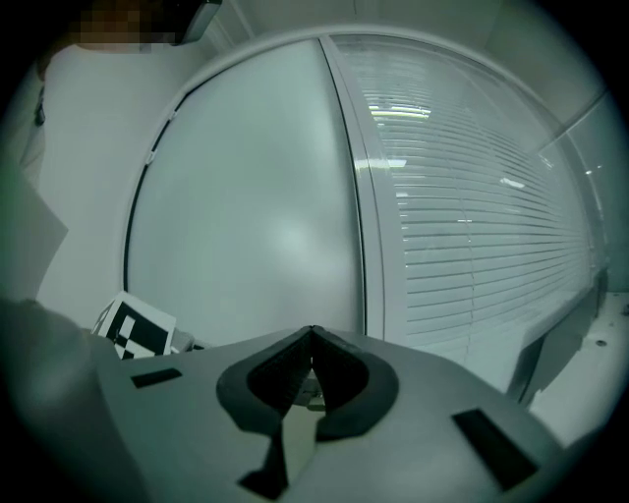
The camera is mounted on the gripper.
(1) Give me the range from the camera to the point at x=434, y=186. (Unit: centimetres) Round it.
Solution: 20
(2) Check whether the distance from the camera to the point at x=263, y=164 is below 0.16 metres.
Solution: No.
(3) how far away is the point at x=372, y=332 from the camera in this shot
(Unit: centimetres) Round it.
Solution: 18
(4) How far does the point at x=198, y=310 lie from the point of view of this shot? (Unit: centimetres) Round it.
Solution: 28
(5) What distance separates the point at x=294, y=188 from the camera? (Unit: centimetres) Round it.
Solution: 26
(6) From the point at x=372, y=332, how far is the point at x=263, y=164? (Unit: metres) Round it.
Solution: 0.36
